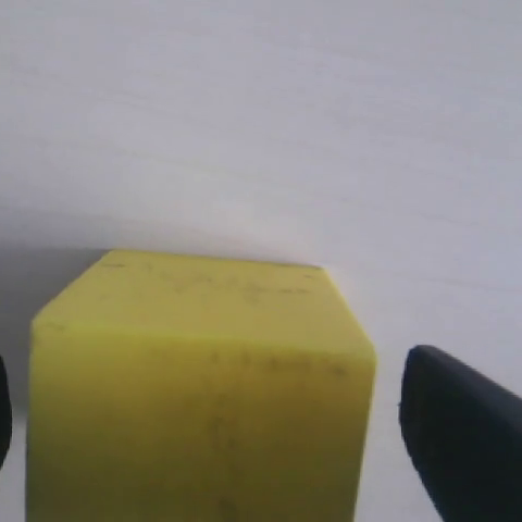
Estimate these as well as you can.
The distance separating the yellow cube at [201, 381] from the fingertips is 1 in.
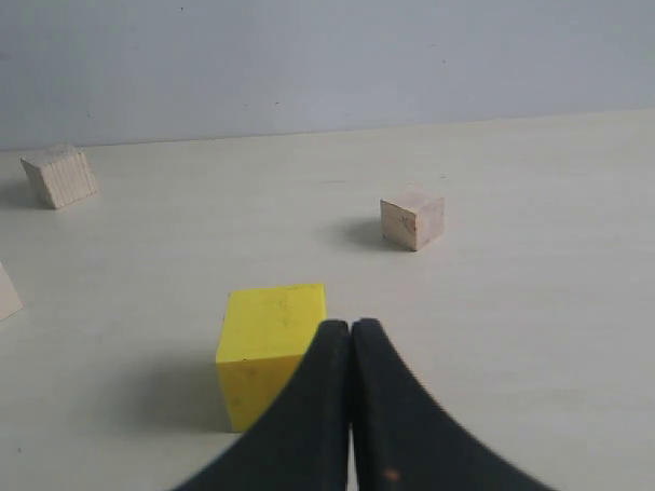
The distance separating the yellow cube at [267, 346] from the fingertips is 7 in.
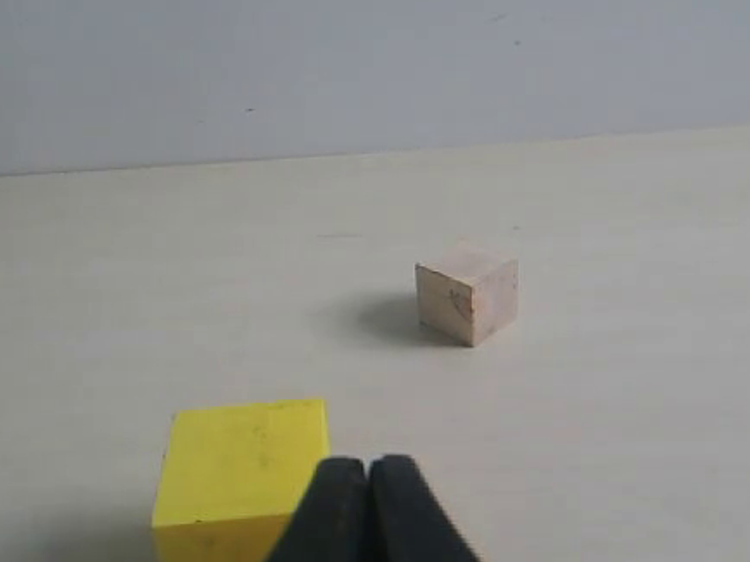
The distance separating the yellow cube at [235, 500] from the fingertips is 7 in.
